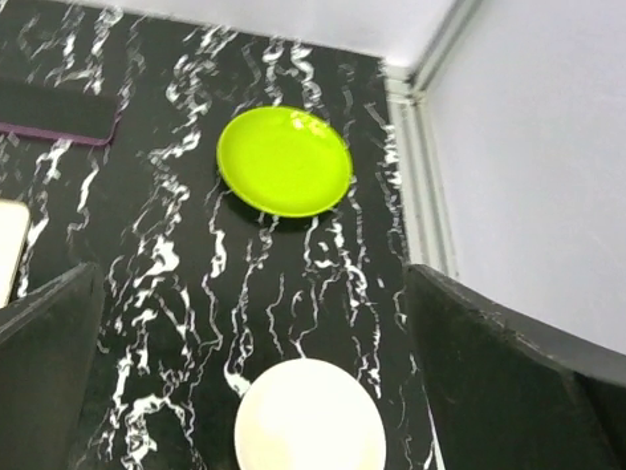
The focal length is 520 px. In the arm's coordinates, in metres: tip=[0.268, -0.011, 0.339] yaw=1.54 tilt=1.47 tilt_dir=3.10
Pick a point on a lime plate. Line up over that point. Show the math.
Lime plate: pixel (284, 161)
Where the gripper would land: (184, 459)
Gap right in the picture ≈ 0.088 m
Gap up in the picture ≈ 0.308 m
Picture right, in the arm's axes = (cos(yaw), sin(yaw)) = (cos(1.54), sin(1.54)) = (0.031, 1.000)
Picture up, in the arm's axes = (-sin(yaw), cos(yaw)) = (-1.000, 0.031)
Move = gap right × picture right + gap up × picture up = 0.088 × (0.031, 1.000) + 0.308 × (-1.000, 0.031) = (-0.305, 0.098) m
New position = tip + move = (0.268, -0.011) + (-0.305, 0.098) = (-0.037, 0.087) m
Length of the move = √((-0.305)² + 0.098²) = 0.320 m
Lined up already (within 0.02 m)? 0.320 ≥ 0.02, so no
